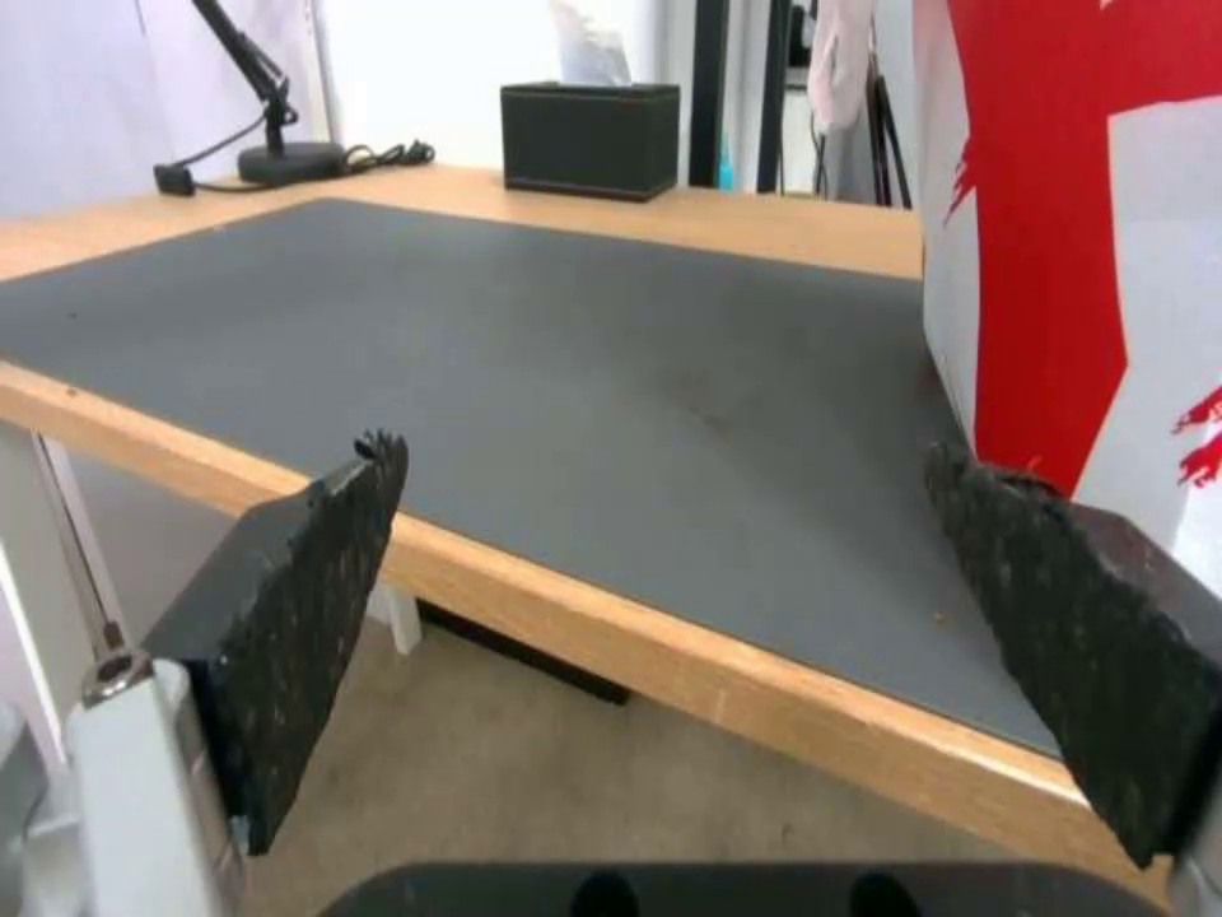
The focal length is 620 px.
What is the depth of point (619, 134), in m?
0.74
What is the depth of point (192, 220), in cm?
69.6
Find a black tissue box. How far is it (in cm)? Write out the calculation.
Position in the image: (600, 142)
Endpoints: (503, 140), (678, 143)
Span in pixels = sqrt((678 - 503)^2 + (143 - 140)^2) = 175 px
Real span: about 22.5 cm
Depth = focal length * real span / span in pixels = 620 * 22.5 / 175 = 79.7 cm
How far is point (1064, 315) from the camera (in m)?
0.18
